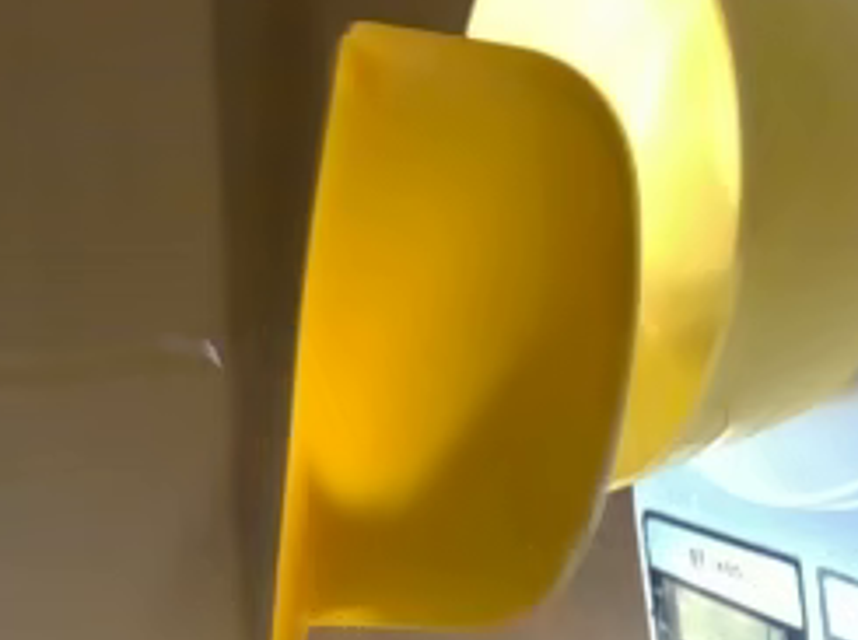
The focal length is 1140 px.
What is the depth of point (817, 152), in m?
0.175
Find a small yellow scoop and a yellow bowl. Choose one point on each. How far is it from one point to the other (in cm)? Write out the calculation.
Small yellow scoop: pixel (467, 288), depth ≈ 9.8 cm
Yellow bowl: pixel (716, 15), depth ≈ 17.0 cm
Gap across the image ≈ 6.8 cm
Depth gap = 17.0 - 9.8 = 7.2 cm
Total distance = sqrt(gap across the image^2 + depth gap^2) = sqrt(6.8^2 + 7.2^2) = 9.9 cm
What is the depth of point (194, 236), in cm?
101.9
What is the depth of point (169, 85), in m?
1.006
